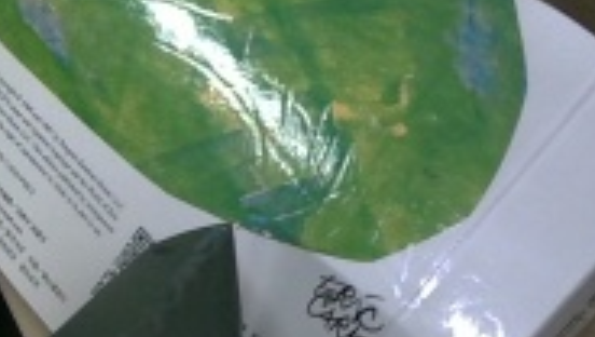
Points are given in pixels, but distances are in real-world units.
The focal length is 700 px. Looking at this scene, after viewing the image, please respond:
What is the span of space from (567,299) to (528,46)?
0.100 ft

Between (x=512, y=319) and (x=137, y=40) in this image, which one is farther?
(x=137, y=40)

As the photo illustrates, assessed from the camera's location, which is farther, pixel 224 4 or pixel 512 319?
pixel 224 4

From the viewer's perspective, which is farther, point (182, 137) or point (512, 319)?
point (182, 137)

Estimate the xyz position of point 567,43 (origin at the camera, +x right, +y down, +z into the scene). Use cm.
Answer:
(3.2, -1.5, 8.0)

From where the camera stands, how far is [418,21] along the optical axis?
0.089 metres

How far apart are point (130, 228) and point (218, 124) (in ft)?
0.059

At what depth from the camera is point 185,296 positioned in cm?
7.2

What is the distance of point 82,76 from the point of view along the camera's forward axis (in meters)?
0.105

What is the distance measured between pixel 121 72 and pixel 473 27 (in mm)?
48

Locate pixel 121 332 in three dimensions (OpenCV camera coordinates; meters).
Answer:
(-0.015, 0.014, 0.064)

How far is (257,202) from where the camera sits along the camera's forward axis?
0.091 metres

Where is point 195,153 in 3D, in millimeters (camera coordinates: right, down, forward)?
(-13, -2, 96)

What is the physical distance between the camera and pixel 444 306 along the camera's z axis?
0.079 metres

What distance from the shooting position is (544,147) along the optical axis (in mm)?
78

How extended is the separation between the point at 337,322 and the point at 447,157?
0.024 m

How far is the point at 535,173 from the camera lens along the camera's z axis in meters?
0.078

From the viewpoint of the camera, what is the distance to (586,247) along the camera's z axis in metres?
0.074

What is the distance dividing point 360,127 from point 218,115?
0.019 metres

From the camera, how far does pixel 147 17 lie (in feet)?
0.338

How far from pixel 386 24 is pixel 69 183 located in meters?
0.048
